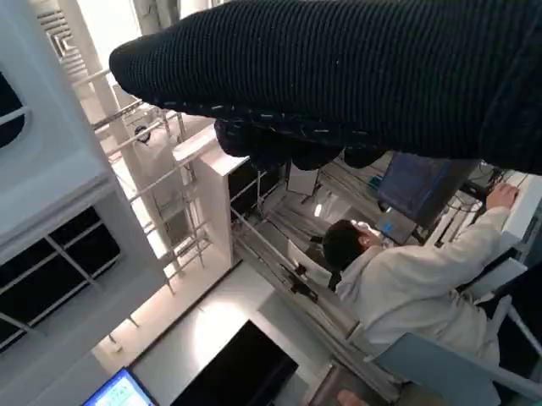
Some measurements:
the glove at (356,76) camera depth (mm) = 61
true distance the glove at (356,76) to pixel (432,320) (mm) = 1146
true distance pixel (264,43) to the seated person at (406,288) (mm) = 1095
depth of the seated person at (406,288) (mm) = 1034
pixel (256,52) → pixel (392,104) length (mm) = 28
